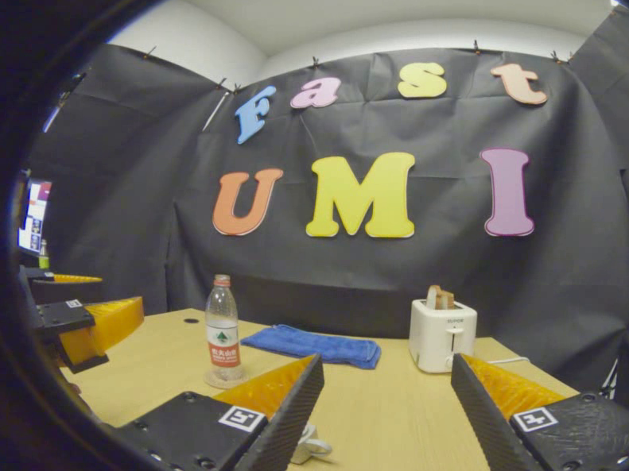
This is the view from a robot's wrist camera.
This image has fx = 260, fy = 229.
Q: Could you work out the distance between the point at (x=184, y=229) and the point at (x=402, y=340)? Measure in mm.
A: About 1016 millimetres
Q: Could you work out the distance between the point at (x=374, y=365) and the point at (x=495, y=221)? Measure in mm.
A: About 520 millimetres
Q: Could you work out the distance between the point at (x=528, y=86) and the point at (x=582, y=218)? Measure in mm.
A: About 626 millimetres
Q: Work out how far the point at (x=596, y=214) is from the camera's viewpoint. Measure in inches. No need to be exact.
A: About 15 inches
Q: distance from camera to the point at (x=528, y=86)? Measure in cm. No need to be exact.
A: About 53 centimetres
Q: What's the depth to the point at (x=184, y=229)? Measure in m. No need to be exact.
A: About 1.05 metres
